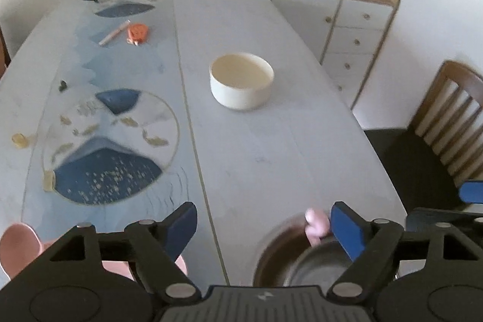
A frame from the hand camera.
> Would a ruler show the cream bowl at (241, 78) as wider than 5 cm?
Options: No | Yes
Yes
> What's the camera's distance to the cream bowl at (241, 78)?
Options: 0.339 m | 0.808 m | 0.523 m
0.523 m
